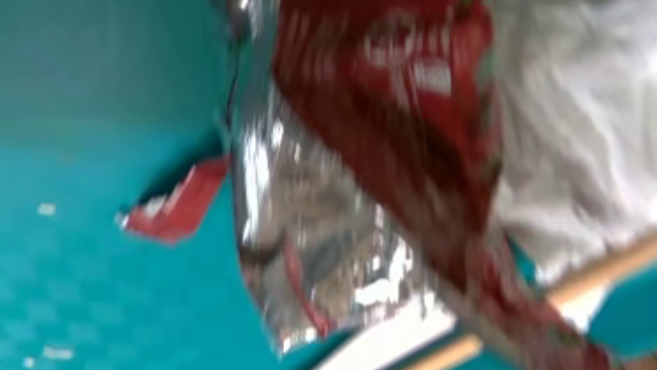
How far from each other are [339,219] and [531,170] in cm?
4.1

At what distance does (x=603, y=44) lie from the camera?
105 millimetres

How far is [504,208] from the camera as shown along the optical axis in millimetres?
157

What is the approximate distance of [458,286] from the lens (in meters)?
0.096

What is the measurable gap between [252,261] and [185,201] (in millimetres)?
36

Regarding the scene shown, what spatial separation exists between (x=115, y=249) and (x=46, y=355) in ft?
0.245

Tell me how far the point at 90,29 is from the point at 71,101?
2.1 cm

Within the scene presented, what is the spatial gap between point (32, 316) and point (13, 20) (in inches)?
4.59

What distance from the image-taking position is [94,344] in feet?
0.679

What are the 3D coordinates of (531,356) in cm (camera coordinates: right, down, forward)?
(3.8, 3.2, 11.1)

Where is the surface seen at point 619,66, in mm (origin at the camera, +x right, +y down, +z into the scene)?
(51, -21, 108)

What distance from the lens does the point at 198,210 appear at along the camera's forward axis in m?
0.155

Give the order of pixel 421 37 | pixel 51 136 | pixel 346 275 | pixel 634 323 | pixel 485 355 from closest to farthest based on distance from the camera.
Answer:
pixel 421 37
pixel 346 275
pixel 51 136
pixel 634 323
pixel 485 355

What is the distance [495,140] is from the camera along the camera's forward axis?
104 millimetres

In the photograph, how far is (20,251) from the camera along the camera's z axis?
0.173 meters

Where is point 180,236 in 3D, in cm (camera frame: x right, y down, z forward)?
(-4.4, 1.5, 16.6)

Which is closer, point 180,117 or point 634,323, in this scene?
point 180,117

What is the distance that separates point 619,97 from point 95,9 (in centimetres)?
10.8

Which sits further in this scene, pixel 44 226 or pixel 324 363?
pixel 324 363

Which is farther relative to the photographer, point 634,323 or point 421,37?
point 634,323

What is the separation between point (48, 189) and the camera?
15.7cm

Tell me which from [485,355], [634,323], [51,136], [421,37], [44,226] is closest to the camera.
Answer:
[421,37]

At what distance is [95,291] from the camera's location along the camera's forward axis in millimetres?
186
